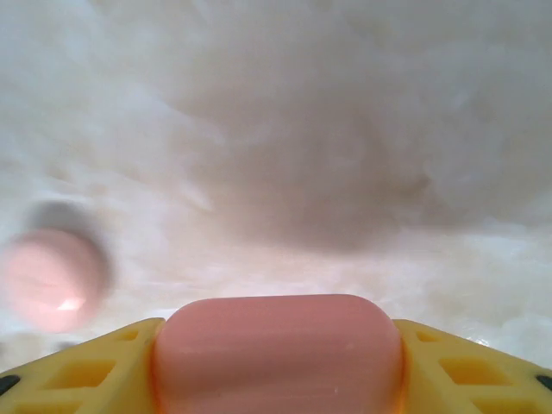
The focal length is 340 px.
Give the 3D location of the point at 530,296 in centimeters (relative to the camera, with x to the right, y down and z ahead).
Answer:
(9.2, 3.1, 12.2)

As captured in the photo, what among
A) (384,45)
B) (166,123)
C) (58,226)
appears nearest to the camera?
(384,45)

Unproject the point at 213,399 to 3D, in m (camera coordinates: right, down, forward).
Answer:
(-0.013, 0.040, 0.071)

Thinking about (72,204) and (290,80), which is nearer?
(290,80)

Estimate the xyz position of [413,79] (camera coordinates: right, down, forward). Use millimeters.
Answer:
(47, -45, 116)

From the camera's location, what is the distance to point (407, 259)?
12.9cm

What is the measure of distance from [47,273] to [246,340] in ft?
0.390

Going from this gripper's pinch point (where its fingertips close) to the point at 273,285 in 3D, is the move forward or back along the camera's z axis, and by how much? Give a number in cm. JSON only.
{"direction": "forward", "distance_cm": 5.1}

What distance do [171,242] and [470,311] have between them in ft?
0.412

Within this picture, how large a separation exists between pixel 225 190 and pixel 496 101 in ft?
0.335

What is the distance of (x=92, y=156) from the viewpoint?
15.1cm

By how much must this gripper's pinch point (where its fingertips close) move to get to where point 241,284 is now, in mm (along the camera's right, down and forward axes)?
(-16, -3, 54)

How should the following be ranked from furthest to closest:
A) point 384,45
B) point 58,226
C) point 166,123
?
point 58,226 > point 166,123 > point 384,45

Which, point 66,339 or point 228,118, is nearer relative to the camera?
point 228,118

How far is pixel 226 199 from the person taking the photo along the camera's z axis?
141 millimetres

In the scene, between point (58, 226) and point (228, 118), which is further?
point (58, 226)

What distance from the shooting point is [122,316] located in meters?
0.167

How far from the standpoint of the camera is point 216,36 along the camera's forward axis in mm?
128

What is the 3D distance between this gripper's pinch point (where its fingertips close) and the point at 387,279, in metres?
0.059

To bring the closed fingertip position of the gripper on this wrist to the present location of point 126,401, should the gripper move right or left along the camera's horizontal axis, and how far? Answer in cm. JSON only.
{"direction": "left", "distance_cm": 2.6}

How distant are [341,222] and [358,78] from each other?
2.09 inches

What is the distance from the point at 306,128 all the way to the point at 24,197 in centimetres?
14.2

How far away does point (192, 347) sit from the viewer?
72 mm

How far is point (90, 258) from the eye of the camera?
0.499 feet

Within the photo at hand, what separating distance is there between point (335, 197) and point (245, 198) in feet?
0.119

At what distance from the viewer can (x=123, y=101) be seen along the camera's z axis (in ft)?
0.466

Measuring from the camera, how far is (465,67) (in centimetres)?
11.1
